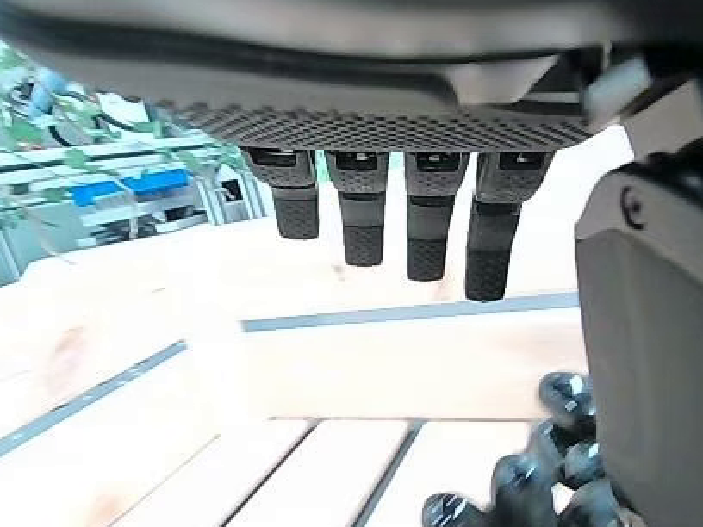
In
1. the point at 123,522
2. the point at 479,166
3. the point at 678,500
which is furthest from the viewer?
the point at 123,522

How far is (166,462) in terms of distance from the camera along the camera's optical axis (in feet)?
1.023

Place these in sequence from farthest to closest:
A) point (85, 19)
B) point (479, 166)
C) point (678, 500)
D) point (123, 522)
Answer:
point (123, 522)
point (479, 166)
point (678, 500)
point (85, 19)

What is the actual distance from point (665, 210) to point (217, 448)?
1.054ft

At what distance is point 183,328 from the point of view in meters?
0.338

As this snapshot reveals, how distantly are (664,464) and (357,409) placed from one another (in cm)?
26.5

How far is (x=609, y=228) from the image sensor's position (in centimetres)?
7.4

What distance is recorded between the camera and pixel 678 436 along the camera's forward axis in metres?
0.070

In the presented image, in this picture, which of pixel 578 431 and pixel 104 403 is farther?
pixel 104 403

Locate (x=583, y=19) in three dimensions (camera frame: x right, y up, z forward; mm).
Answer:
(21, 22, 49)

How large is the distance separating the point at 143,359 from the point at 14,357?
2.70 inches

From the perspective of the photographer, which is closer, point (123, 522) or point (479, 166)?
point (479, 166)

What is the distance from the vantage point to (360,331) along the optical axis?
31.4 centimetres

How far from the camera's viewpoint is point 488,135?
0.075m

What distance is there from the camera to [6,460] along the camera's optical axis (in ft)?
0.805

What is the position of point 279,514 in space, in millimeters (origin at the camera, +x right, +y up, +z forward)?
(-35, -125, 256)

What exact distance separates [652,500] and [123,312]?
0.291 m

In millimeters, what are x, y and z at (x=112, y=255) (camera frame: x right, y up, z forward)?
(-135, 4, 310)

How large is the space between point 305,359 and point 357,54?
292 millimetres

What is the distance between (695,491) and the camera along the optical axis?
2.71 inches

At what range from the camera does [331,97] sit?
0.063 metres

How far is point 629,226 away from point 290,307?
0.891 feet

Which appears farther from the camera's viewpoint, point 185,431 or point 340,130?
point 185,431
